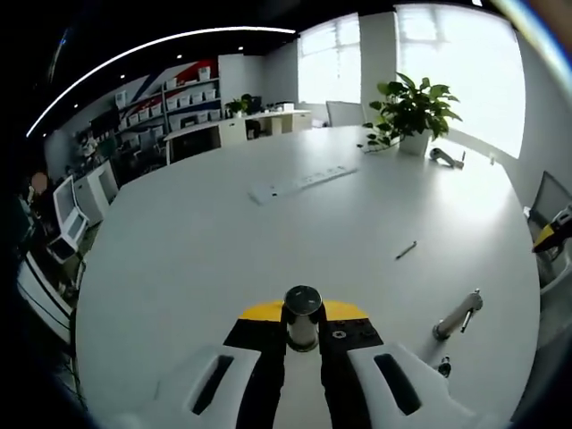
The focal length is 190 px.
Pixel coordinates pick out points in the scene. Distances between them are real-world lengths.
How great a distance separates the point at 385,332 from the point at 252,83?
5.474m

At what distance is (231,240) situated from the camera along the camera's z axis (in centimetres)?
27.4

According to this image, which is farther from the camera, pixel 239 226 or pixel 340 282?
pixel 239 226

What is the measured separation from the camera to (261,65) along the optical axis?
3802 mm

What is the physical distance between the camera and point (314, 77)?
2.937 metres

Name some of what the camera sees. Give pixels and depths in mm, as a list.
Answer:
- metal pin (303, 311): 91 mm

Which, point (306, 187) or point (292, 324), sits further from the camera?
point (306, 187)

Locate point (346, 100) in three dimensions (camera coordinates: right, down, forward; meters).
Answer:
(0.805, -2.004, 2.681)

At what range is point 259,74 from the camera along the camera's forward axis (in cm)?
392.9

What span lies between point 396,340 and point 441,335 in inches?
2.11

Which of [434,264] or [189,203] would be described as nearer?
[434,264]

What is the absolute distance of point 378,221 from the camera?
30.2 centimetres

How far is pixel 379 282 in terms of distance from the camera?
0.668ft

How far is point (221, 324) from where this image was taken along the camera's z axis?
0.540 feet

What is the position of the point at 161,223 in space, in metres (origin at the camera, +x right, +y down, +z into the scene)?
(-0.282, 0.010, 0.314)

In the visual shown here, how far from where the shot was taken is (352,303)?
18.5 centimetres

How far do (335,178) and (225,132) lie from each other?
2.424 m

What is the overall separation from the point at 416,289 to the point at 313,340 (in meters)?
0.155
